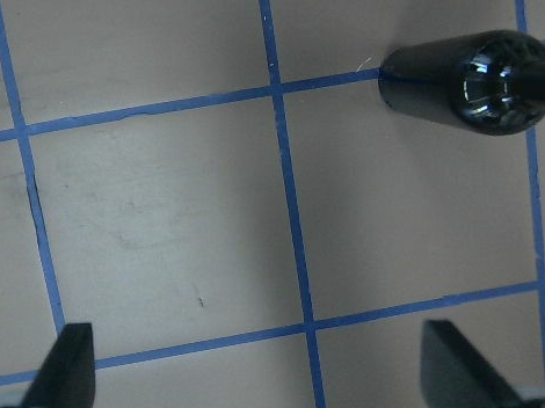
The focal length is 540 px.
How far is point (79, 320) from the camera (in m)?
0.523
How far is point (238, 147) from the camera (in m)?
0.510
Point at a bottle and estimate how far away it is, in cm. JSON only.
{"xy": [493, 81], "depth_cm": 34.4}
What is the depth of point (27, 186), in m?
0.504
